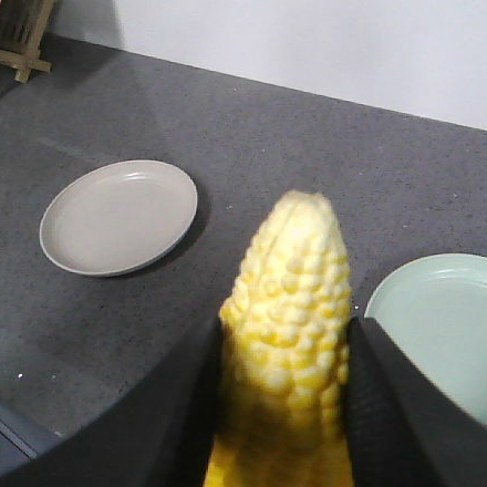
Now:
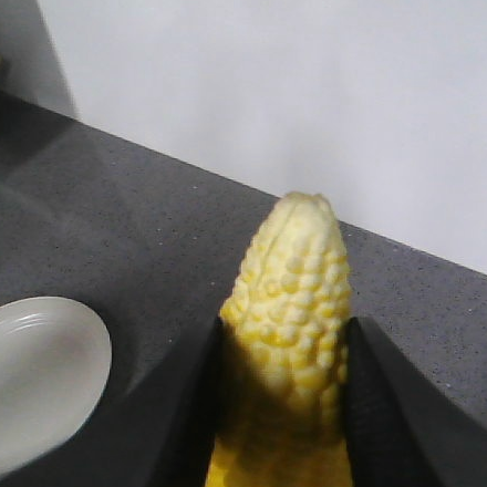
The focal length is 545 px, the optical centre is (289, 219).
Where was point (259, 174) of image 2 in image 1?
[289, 74]
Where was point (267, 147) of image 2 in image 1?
[297, 47]
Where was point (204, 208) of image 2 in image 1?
[244, 105]
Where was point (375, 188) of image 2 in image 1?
[388, 70]
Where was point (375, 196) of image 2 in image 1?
[388, 77]
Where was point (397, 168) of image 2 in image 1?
[406, 49]
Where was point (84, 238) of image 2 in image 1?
[148, 131]
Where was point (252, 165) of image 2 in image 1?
[283, 66]
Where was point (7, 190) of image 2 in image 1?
[74, 101]
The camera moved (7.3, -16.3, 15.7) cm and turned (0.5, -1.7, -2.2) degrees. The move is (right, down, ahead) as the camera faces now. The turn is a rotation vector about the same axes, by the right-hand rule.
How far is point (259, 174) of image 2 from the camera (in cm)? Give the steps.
In image 1: (289, 74)
Lens distortion: small
Corrected for the turn = (289, 74) rotated by (-0.5, 1.7, 2.2) degrees = (311, 79)
Disparity in y = 79 - 174 = -95 px
Pixels from centre = 79 - 219 = -140 px
Depth = (focal length * move down - pixels from centre * move ahead) / disparity = (545 * (-16.3) - (-140) * 15.7) / (-95) = (-8883.5 - (-2198)) / (-95) = -6685.5 / (-95) = 70.4 cm
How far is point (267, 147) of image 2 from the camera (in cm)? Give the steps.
In image 1: (297, 47)
Lens distortion: small
Corrected for the turn = (297, 47) rotated by (-0.5, 1.7, 2.2) degrees = (320, 53)
Disparity in y = 53 - 147 = -94 px
Pixels from centre = 53 - 219 = -166 px
Depth = (focal length * move down - pixels from centre * move ahead) / disparity = (545 * (-16.3) - (-166) * 15.7) / (-94) = (-8883.5 - (-2606.2)) / (-94) = -6277.3 / (-94) = 66.8 cm
